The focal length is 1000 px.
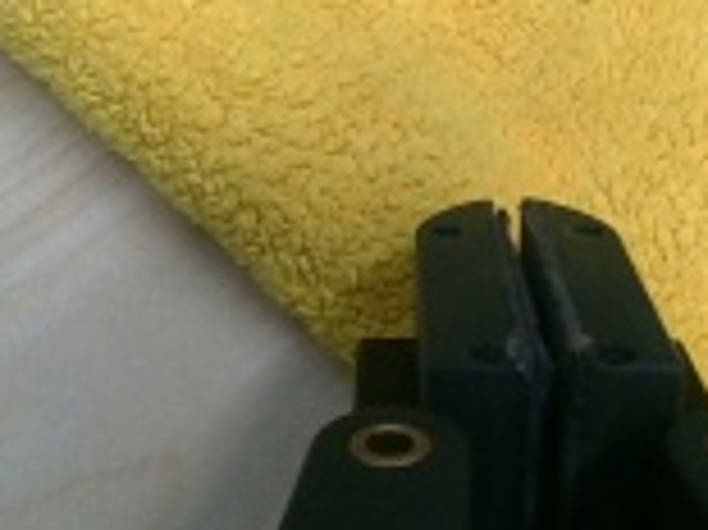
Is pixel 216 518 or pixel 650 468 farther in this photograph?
pixel 216 518

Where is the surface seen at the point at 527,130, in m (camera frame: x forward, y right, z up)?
(0.118, 0.021, 0.016)

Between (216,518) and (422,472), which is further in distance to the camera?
(216,518)

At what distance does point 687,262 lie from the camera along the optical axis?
0.356 feet

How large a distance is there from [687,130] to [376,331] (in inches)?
1.98

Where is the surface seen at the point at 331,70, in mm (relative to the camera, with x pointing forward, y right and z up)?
(113, -2, 22)

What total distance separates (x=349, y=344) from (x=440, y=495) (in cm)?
3.7

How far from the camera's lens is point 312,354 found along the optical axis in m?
0.105

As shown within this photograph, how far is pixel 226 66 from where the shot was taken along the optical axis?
11.0 cm

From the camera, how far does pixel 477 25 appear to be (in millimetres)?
128

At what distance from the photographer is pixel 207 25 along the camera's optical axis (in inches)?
4.43

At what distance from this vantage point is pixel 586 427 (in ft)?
0.242

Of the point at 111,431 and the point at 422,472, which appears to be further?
the point at 111,431

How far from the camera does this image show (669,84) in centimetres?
12.5

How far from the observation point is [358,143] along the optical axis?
10.7cm

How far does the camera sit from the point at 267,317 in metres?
0.109

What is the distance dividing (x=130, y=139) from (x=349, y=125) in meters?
0.024

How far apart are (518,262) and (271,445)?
0.136 ft

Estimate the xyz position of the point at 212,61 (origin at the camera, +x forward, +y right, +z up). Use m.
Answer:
(0.110, -0.015, 0.023)

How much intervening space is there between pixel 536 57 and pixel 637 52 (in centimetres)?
1.4

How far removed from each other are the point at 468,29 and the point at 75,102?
0.164 feet
